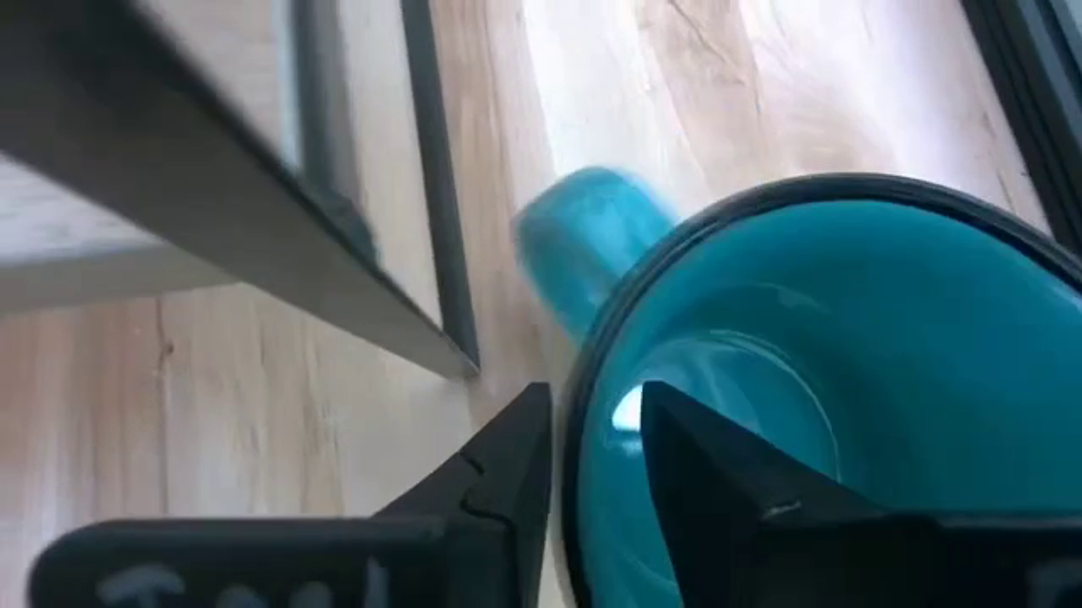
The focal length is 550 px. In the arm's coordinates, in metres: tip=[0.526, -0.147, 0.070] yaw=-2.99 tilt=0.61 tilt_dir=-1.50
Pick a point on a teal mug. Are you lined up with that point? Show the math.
Teal mug: pixel (851, 306)
Going straight down, the gripper lands at: (596, 398)
Gap right in the picture ≈ 0.071 m
Gap up in the picture ≈ 0.026 m
Picture right, in the arm's axes = (cos(yaw), sin(yaw)) = (cos(-2.99), sin(-2.99)) = (-0.989, -0.151)
Picture up, in the arm's axes = (-sin(yaw), cos(yaw)) = (0.151, -0.989)
Move = gap right * picture right + gap up * picture up = 0.071 * (-0.989, -0.151) + 0.026 * (0.151, -0.989) = (-0.066, -0.036) m
Target = tip + move = (0.526, -0.147) + (-0.066, -0.036) = (0.460, -0.183) m
Length of the move = sqrt((-0.066)^2 + (-0.036)^2) = 0.075 m
Lined up (within 0.02 m)? 0.075 >= 0.02, so no
